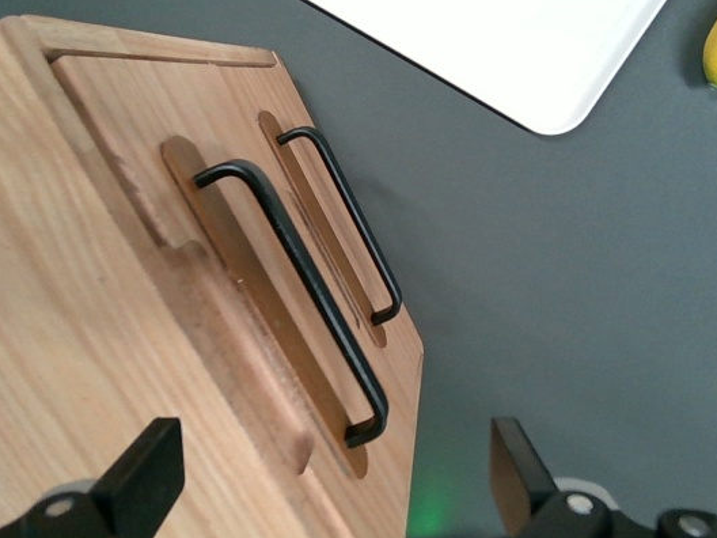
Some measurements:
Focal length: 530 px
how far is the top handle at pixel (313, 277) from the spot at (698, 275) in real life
42.1 cm

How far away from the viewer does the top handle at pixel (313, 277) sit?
26.0 cm

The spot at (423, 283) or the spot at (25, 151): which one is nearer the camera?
the spot at (25, 151)

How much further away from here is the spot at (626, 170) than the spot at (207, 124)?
17.7 cm

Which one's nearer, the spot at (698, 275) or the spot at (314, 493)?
the spot at (314, 493)

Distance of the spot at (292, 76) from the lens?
49.6 cm

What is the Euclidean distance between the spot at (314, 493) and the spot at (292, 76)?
38.2 cm

